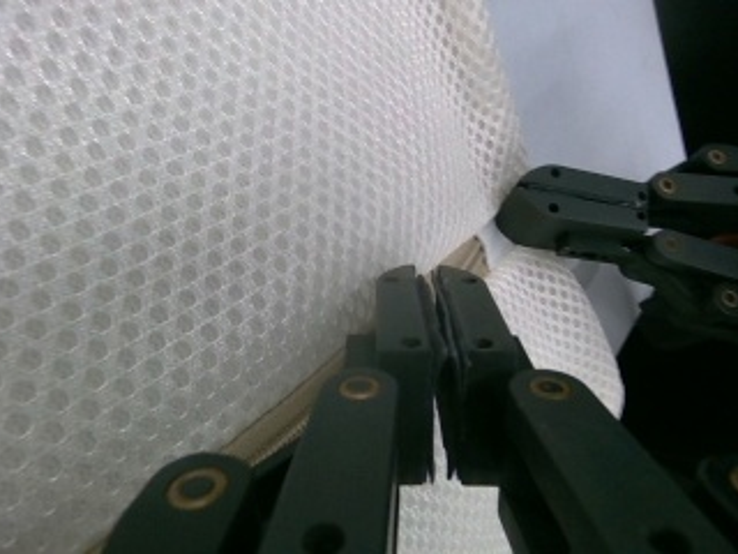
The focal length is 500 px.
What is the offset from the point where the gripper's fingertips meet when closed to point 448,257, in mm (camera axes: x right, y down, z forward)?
(11, -13, 33)

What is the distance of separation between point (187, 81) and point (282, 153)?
0.94 inches

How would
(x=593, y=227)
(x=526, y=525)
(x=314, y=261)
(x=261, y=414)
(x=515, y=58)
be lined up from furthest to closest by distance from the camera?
(x=515, y=58) > (x=593, y=227) > (x=314, y=261) > (x=261, y=414) > (x=526, y=525)

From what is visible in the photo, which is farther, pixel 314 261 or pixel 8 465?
pixel 314 261

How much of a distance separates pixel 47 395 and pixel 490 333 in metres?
0.072

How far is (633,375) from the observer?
27.0 cm

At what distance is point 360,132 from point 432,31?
0.150ft

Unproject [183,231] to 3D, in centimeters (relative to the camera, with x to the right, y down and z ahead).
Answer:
(-3.6, -0.9, 9.8)

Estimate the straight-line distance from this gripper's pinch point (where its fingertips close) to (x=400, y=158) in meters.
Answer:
0.044

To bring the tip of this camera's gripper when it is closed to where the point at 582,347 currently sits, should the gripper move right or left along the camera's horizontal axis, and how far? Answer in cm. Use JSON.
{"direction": "right", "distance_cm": 6.0}

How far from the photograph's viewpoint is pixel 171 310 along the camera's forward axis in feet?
0.314

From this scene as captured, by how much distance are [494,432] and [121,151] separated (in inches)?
3.17

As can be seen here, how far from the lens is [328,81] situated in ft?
0.402

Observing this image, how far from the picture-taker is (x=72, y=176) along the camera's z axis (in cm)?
8.5

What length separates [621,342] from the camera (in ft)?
0.855

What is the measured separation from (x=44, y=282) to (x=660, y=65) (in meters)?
0.349

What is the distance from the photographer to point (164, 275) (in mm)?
95

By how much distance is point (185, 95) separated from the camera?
0.099m

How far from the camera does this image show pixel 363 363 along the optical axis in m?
0.085

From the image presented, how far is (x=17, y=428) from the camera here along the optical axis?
0.258 ft

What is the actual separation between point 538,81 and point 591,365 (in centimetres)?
11.5

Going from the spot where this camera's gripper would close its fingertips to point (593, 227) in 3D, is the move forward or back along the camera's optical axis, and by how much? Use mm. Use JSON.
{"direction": "forward", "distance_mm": 33}

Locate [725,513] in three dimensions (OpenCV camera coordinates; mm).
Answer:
(37, 25, 51)

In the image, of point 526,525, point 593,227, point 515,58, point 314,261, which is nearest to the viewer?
point 526,525

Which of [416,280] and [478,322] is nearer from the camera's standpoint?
[478,322]

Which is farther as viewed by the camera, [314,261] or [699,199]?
[699,199]

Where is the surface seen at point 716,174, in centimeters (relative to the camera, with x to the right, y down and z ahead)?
(10.9, -3.2, 15.3)
